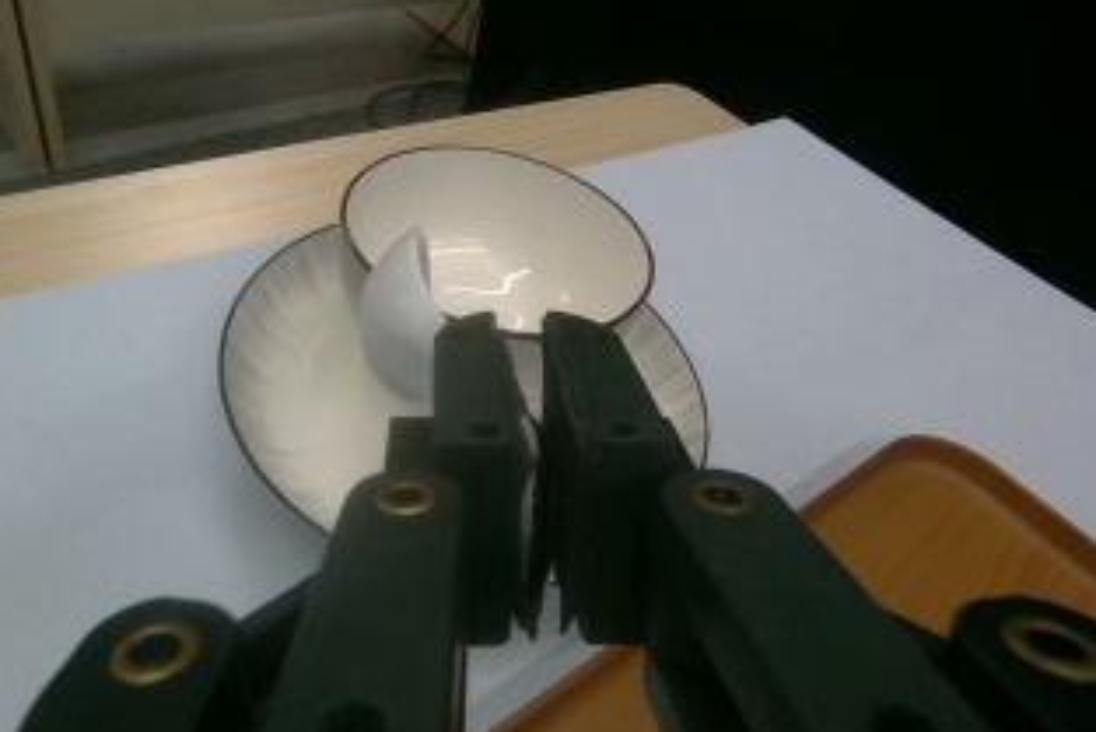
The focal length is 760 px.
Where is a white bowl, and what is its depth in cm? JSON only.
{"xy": [537, 250], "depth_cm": 31.2}
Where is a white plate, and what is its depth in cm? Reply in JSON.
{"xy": [309, 408], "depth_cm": 28.0}
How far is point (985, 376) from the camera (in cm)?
38.1
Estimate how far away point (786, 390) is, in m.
0.347
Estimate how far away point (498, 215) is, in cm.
31.3
